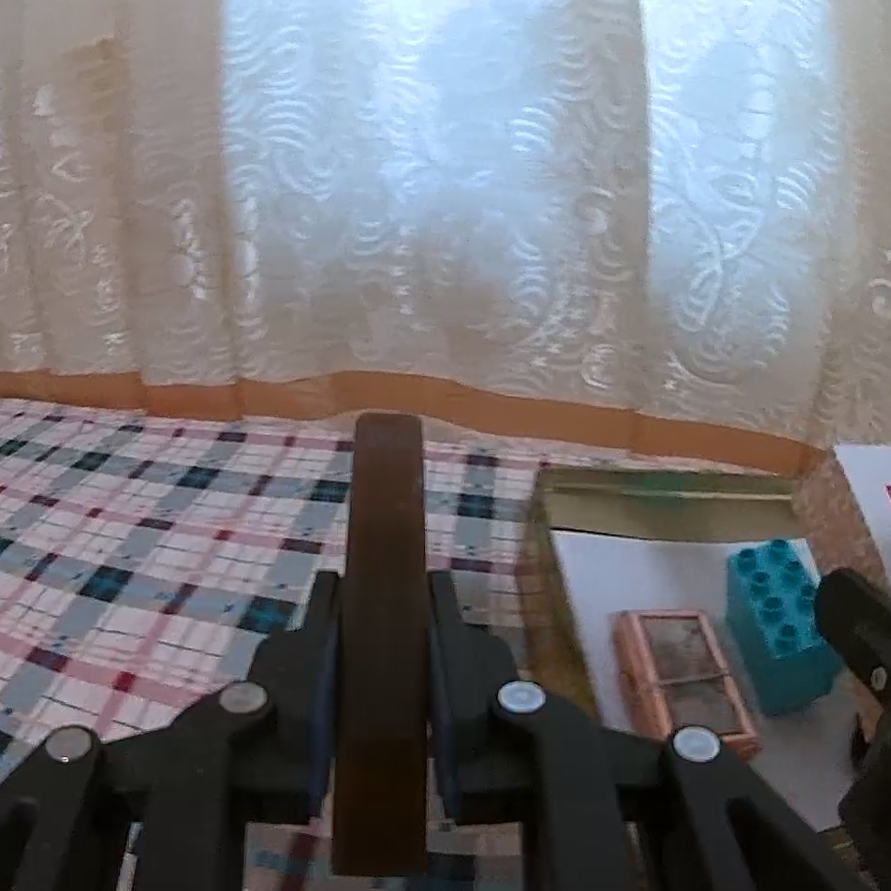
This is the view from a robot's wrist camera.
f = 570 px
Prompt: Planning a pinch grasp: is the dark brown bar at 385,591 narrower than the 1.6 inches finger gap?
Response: yes

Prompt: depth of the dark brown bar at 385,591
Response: roughly 4.2 inches

